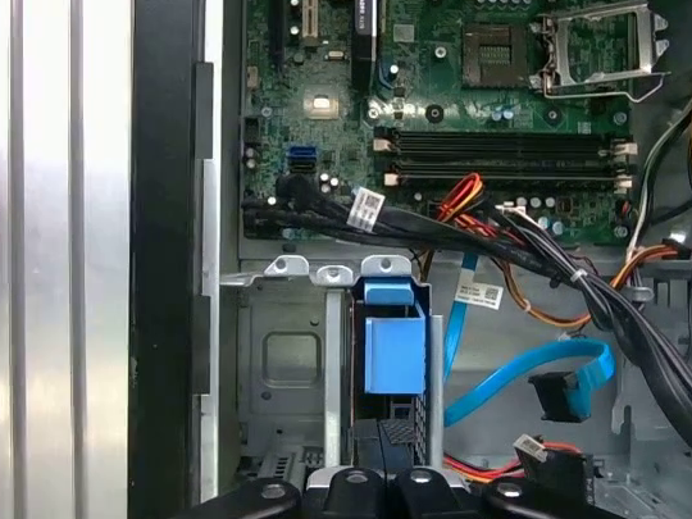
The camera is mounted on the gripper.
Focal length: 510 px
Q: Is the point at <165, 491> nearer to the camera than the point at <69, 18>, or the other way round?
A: the point at <165, 491>
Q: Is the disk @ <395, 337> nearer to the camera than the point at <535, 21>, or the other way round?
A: the disk @ <395, 337>
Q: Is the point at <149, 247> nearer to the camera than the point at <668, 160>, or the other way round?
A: the point at <149, 247>
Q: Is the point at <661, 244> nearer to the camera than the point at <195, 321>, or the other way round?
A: the point at <195, 321>
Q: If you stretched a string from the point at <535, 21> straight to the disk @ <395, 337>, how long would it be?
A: approx. 24.8 centimeters
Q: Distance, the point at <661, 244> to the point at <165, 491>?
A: approx. 29.7 centimeters
